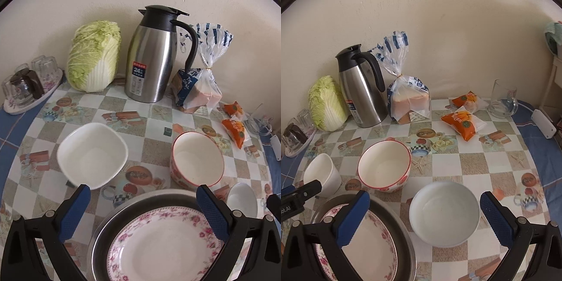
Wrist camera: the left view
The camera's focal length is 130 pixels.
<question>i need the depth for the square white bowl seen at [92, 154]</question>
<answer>25.7cm</answer>
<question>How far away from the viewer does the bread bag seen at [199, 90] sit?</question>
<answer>28.8cm</answer>
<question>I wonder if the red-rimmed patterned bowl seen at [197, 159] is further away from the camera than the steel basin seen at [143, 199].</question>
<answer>Yes</answer>
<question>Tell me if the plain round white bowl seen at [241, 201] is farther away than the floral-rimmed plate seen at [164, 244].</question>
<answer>Yes</answer>
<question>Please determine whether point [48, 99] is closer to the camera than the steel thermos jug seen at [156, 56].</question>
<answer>No</answer>
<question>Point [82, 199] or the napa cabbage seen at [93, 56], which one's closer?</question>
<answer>Point [82, 199]</answer>
